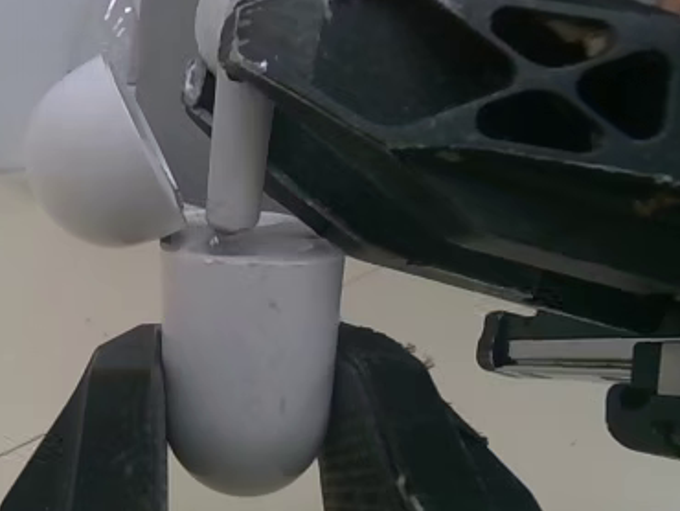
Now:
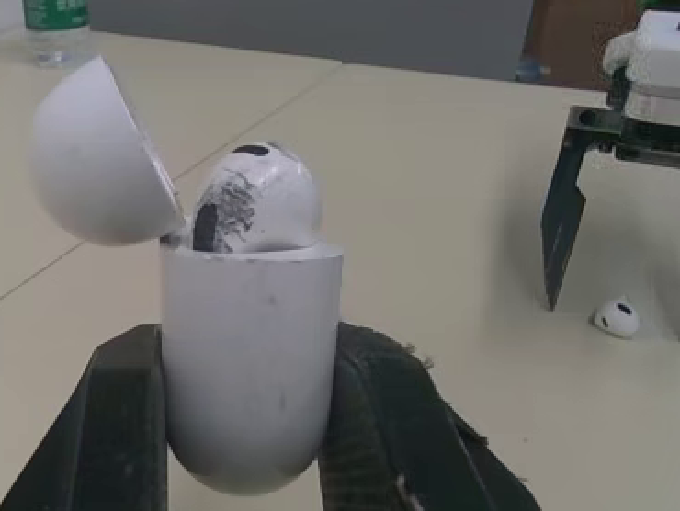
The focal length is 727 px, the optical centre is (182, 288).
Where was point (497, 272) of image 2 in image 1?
out of view
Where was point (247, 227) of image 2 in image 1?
moved
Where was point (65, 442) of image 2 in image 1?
on the gripper
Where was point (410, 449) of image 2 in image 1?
on the gripper
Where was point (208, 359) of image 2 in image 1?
moved
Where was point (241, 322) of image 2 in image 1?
moved
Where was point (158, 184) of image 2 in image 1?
moved
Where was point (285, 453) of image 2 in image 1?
on the gripper
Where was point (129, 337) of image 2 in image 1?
on the gripper
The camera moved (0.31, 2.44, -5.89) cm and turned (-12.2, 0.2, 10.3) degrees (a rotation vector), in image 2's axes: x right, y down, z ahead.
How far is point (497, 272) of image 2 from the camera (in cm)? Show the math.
Same point in image 1: out of view, so can't triangulate
Depth by eye ≈ 34.6 cm
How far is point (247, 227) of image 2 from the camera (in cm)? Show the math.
Same point in image 1: it moved, so can't triangulate
Depth by eye ≈ 7.5 cm
